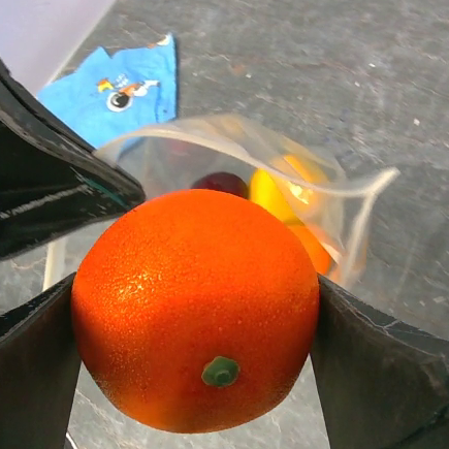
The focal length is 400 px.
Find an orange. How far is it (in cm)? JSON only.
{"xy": [195, 296], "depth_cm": 10.3}
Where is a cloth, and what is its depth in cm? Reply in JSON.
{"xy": [120, 93], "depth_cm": 52.3}
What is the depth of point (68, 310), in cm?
11.8
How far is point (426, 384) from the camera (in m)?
0.067
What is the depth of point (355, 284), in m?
0.359
